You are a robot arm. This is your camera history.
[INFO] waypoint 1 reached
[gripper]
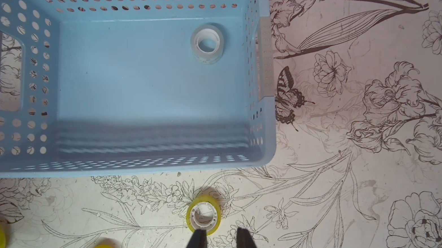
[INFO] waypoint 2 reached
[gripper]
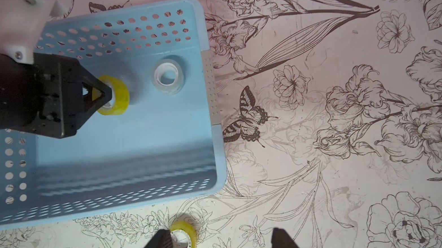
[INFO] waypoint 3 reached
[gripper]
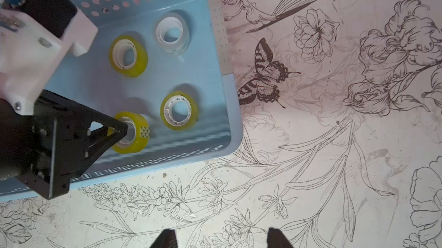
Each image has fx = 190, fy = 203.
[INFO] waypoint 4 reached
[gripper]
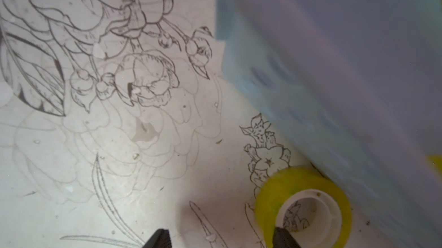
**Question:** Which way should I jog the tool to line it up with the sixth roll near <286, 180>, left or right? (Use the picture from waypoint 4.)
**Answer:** right

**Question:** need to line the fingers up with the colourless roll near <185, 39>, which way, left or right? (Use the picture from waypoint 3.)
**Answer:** left

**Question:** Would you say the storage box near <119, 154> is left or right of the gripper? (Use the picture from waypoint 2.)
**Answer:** left

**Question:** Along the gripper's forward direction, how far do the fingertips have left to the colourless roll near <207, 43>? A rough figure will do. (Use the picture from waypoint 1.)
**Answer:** 24 cm

